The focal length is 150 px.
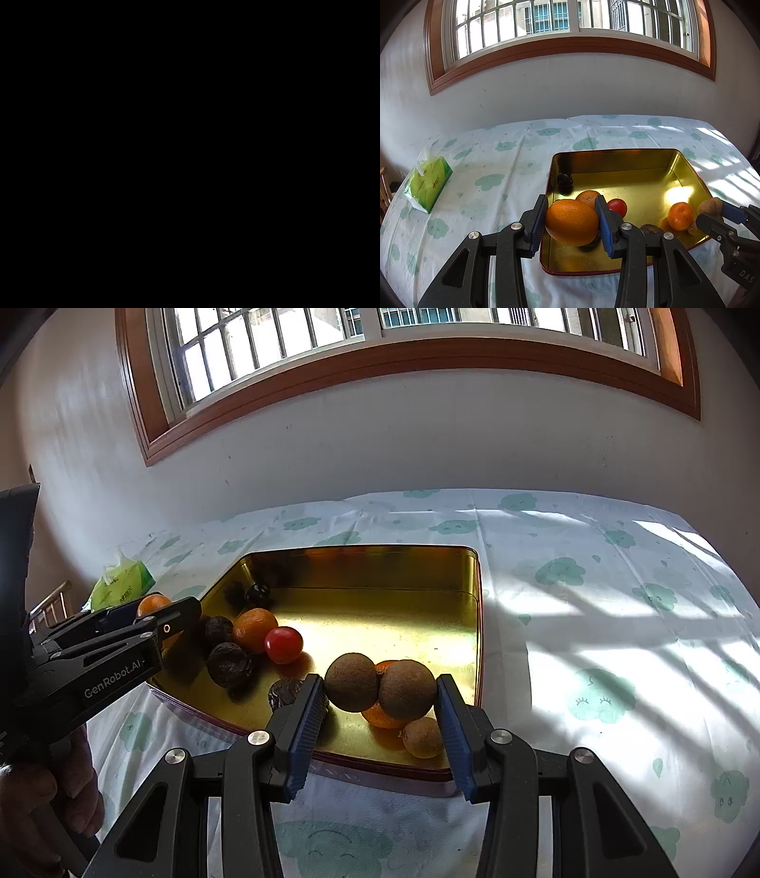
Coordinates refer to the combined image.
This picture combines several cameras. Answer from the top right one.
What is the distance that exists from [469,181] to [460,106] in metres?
0.507

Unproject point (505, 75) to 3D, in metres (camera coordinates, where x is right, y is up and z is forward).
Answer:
(-0.259, 0.338, 0.467)

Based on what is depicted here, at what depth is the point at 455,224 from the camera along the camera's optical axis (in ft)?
0.578

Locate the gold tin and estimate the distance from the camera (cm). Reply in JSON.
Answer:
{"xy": [617, 161], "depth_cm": 24.1}

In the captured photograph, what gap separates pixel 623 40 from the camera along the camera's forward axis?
381mm

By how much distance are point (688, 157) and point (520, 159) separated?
0.401m

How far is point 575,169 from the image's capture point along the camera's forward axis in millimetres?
249

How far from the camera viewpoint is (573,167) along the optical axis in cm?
24.6

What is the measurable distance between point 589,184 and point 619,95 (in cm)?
45.2

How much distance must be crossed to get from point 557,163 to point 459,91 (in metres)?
0.640

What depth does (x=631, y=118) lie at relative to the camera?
0.434 metres

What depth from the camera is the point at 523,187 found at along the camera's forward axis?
0.245m

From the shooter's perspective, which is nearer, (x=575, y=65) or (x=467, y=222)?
(x=467, y=222)

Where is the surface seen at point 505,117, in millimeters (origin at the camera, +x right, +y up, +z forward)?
(-285, 187, 575)

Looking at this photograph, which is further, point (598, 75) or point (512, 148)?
point (598, 75)

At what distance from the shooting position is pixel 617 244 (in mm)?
67

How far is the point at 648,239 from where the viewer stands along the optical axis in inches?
2.63

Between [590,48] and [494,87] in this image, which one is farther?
[494,87]
